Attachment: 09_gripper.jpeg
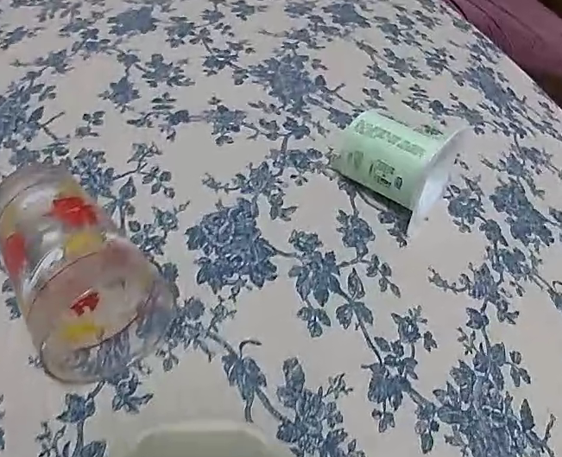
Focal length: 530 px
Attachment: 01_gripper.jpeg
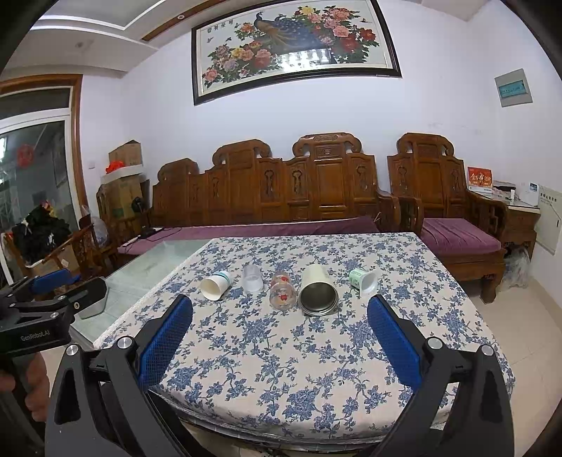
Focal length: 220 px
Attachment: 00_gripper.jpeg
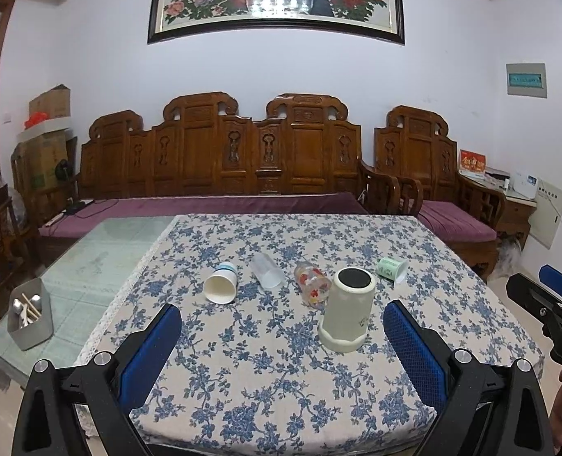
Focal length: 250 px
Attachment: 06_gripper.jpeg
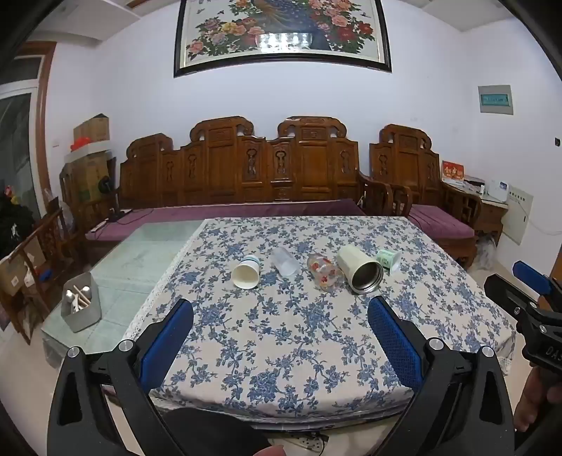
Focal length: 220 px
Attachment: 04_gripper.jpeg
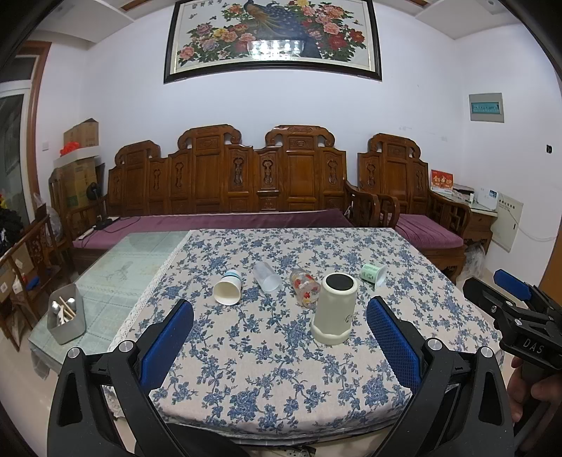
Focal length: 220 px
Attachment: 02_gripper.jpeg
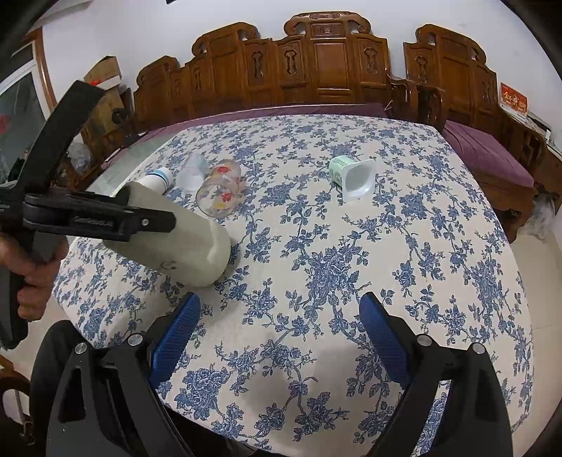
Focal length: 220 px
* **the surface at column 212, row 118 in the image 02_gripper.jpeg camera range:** 124.8cm.
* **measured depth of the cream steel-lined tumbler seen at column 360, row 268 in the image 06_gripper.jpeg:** 50.5cm.
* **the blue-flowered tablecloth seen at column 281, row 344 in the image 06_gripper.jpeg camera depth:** 38.2cm.
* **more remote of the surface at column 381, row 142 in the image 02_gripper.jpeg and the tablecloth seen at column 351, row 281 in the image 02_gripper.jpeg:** The surface at column 381, row 142 in the image 02_gripper.jpeg.
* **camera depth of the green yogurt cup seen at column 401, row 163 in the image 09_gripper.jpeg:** 32.1cm.
